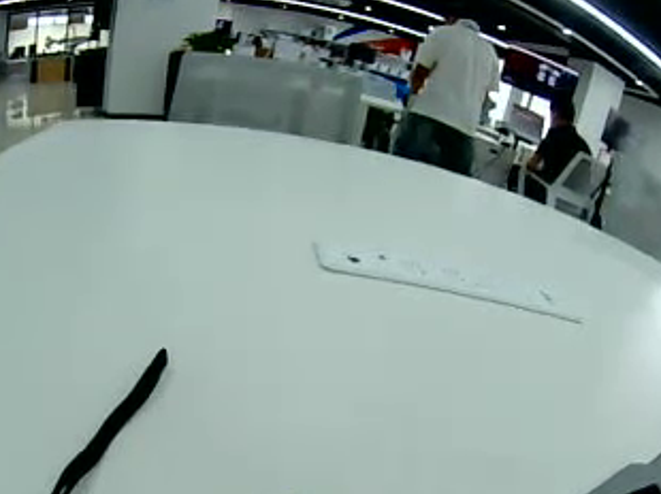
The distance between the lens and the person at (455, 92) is 2.487 m.
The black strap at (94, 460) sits 0.158 m from the camera.
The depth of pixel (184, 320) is 0.266 m.
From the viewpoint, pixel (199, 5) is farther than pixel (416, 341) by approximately 4.225 m.
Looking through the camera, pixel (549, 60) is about 5.721 m away.
